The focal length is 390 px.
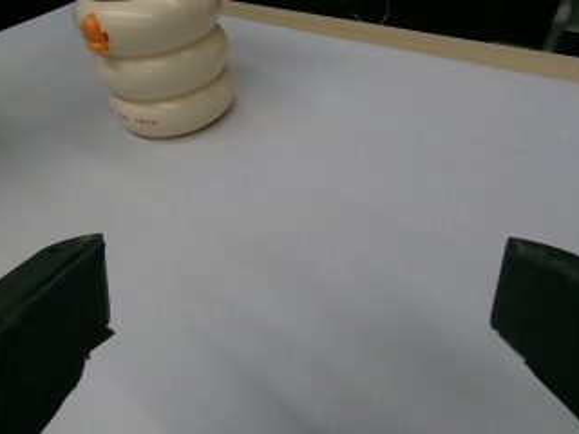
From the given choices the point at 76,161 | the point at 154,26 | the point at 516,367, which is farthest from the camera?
the point at 76,161

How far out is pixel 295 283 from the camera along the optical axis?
0.674ft

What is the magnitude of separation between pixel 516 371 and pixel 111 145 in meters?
0.298

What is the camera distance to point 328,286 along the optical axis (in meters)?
0.203

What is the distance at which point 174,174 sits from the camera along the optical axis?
0.899ft

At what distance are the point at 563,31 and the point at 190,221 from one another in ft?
5.132

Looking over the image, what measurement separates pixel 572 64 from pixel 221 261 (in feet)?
1.238

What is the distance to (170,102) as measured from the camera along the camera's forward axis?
0.920 feet

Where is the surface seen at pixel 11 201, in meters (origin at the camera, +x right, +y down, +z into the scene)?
(-0.198, -0.011, 0.265)

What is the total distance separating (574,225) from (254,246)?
0.566 feet

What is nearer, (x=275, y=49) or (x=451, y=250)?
(x=451, y=250)

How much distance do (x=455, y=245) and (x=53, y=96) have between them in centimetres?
38.2

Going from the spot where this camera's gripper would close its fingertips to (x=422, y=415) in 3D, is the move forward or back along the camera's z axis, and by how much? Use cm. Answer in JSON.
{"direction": "forward", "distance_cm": 4.5}

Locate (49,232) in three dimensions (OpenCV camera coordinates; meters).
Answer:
(-0.154, 0.010, 0.241)

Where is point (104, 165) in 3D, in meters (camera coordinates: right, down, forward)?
(-0.140, -0.039, 0.287)

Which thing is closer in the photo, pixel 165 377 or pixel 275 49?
pixel 165 377

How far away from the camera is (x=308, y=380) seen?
0.556 ft

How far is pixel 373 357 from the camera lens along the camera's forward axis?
0.176 m

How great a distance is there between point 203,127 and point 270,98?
0.065 meters

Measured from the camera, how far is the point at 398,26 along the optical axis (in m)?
1.633

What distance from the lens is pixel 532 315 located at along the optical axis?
79 millimetres

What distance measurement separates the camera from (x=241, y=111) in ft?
1.072

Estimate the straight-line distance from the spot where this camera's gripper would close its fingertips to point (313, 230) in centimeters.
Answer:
11.9

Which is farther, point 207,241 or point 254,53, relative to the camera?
point 254,53

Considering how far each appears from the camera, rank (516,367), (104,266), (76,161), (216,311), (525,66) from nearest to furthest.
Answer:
(104,266) < (516,367) < (216,311) < (76,161) < (525,66)

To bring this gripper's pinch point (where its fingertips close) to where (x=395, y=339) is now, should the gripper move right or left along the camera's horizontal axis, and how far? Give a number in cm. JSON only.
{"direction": "right", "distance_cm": 4.7}

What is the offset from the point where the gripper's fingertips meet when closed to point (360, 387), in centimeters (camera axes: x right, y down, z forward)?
(2.9, 6.5, 5.4)
